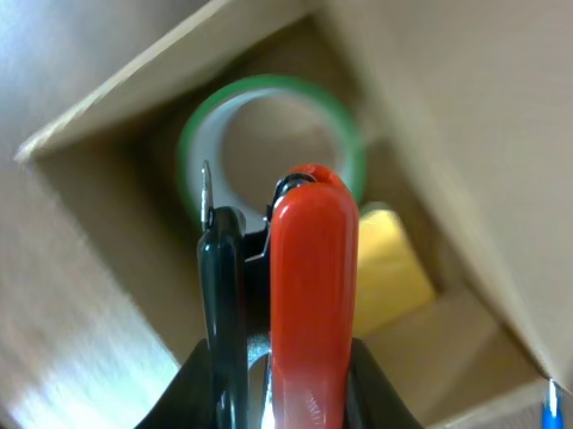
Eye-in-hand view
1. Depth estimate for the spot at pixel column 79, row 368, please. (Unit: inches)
Close to 11.9 inches.
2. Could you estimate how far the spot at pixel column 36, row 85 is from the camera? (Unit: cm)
24.2 centimetres or so.
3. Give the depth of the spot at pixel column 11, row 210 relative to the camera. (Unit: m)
About 0.269 metres from the camera.
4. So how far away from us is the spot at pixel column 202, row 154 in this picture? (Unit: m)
About 0.204 metres from the camera.
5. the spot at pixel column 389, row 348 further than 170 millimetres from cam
Yes.
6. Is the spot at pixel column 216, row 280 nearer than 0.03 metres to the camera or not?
No.
